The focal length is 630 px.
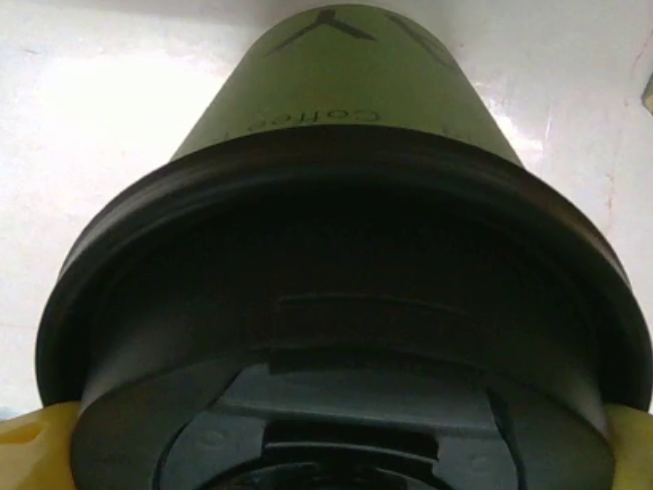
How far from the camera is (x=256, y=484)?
77mm

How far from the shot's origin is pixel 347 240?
0.228 ft

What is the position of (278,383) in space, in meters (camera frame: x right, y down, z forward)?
(-0.005, 0.014, 0.065)

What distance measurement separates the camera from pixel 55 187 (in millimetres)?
202

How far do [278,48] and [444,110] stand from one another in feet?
0.152

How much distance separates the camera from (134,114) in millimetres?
184

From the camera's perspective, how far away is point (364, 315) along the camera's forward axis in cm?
6.3

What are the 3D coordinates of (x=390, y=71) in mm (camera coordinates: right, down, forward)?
(11, -30, 106)

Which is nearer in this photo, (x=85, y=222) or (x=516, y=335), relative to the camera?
(x=516, y=335)

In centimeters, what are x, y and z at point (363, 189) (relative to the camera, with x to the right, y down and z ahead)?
(0.4, -0.6, 7.1)

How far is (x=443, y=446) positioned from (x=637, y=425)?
1.19 inches

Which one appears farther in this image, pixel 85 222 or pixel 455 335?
pixel 85 222

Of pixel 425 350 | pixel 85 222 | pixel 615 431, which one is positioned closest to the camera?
pixel 425 350

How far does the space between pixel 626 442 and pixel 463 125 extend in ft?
0.160

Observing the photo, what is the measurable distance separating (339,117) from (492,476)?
0.049 meters

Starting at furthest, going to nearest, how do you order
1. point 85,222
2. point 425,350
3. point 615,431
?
1. point 85,222
2. point 615,431
3. point 425,350

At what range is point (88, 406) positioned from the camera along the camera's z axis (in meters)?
0.071

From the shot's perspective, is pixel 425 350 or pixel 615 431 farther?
pixel 615 431

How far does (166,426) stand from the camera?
0.071 metres

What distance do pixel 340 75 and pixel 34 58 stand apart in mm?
115

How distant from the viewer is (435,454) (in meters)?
0.072

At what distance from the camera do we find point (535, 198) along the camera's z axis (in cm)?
7.4
